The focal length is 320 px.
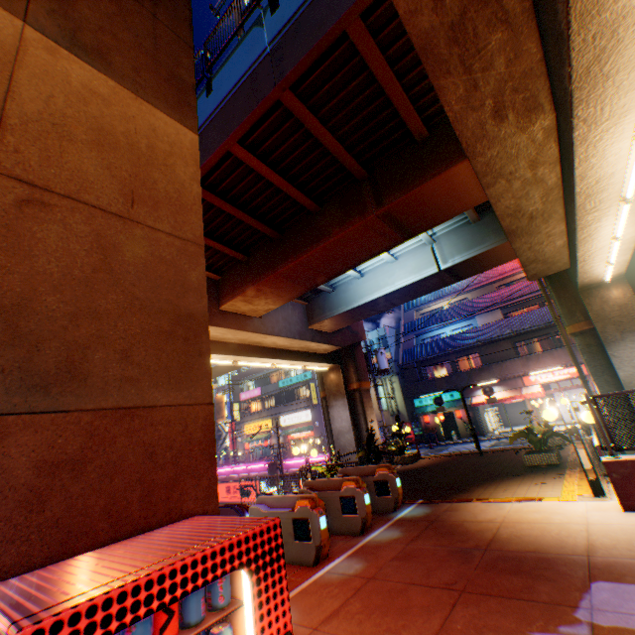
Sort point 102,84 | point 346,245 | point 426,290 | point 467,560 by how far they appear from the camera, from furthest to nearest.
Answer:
point 426,290, point 346,245, point 467,560, point 102,84

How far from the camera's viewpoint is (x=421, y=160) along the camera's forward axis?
8.03m

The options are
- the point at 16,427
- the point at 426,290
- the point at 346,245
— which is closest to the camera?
the point at 16,427

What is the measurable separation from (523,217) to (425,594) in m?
8.64

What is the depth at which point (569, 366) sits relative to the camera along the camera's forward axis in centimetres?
2370

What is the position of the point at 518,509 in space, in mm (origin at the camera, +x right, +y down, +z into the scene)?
(4650, 4443, 7348)

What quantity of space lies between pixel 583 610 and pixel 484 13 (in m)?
7.63

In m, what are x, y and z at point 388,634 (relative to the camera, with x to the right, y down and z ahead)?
(0.86, 3.87, 3.87)

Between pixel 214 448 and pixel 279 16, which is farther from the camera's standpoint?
pixel 279 16

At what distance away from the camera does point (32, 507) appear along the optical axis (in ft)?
5.40

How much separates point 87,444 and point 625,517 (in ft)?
28.6

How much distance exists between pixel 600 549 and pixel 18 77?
352 inches

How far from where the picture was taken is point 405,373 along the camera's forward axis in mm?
30672

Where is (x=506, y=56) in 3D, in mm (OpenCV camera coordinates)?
(2823, -3905, 4742)

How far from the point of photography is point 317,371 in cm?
2188

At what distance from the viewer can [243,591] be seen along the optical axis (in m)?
1.60

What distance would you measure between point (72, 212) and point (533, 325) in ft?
96.0

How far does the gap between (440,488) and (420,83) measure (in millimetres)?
11629

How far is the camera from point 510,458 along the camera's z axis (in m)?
13.6

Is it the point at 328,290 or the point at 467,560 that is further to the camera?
the point at 328,290

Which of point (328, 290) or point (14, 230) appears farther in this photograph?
point (328, 290)

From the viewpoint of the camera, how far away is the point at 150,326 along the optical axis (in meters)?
2.45

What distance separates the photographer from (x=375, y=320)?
69562 millimetres
